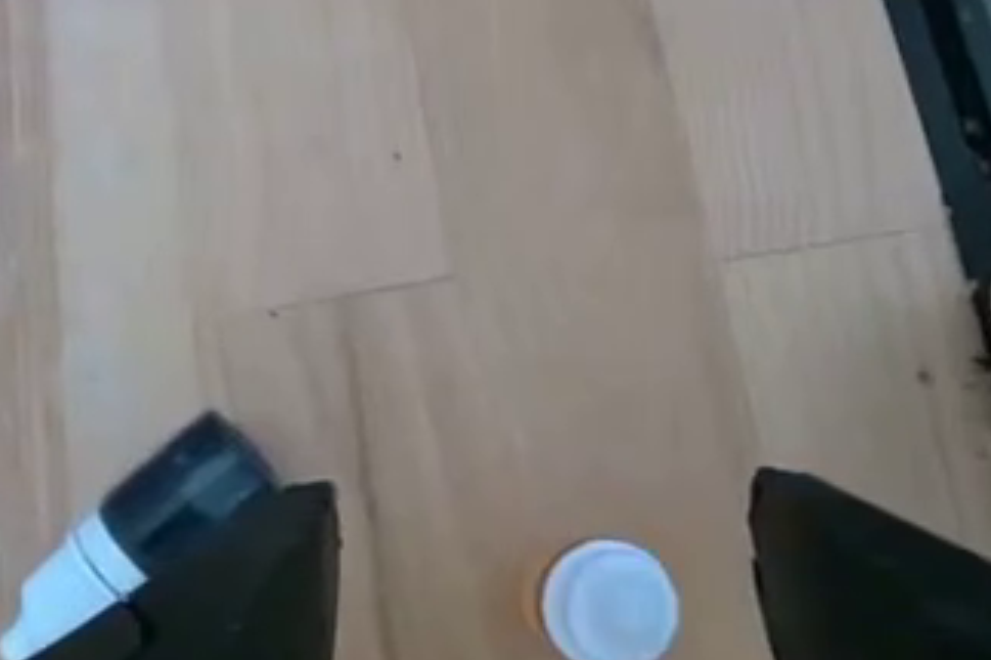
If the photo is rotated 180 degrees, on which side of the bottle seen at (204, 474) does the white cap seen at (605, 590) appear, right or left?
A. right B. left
B. left

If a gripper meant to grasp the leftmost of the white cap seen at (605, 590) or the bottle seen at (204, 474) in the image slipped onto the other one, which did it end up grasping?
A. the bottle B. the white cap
B. the white cap

